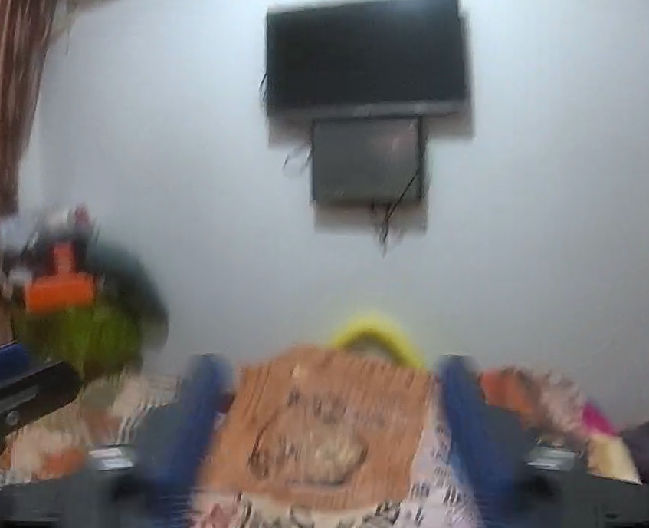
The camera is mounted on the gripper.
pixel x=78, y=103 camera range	2.02 m
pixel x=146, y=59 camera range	1.88 m
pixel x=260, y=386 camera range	0.97 m
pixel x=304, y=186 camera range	1.75 m
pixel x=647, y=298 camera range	1.44 m
